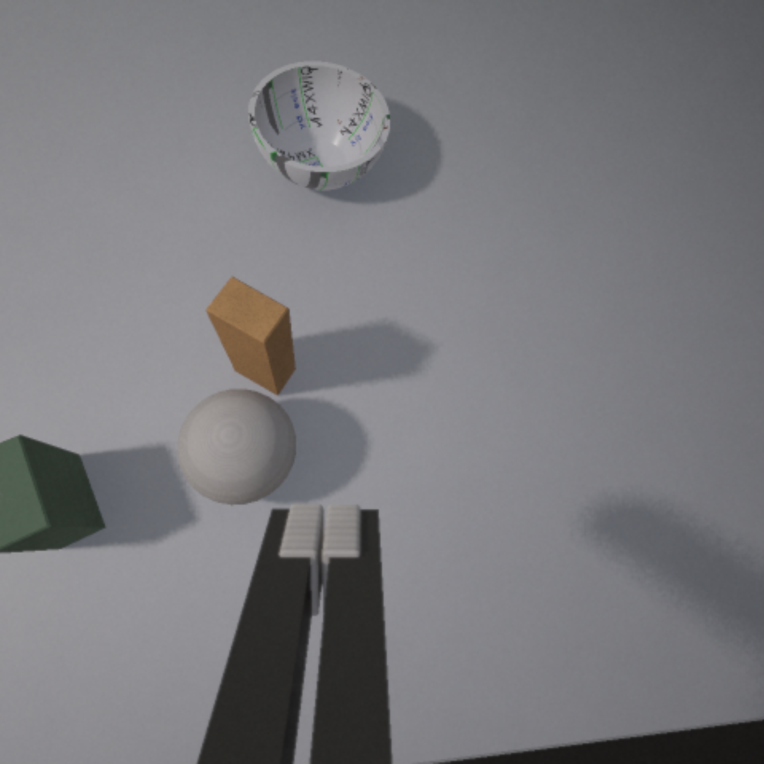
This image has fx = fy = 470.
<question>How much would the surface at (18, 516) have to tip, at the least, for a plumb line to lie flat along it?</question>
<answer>About 90°.</answer>
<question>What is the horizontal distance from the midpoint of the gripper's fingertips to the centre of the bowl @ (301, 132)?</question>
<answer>About 9.7 in.</answer>
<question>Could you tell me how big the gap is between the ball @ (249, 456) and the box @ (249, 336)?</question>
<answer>About 0.4 in.</answer>
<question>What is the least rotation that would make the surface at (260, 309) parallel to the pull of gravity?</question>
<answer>About 90°.</answer>
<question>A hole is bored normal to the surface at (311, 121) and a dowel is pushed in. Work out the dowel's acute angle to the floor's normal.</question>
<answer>About 48°.</answer>
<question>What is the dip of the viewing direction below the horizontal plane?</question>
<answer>About 71°.</answer>
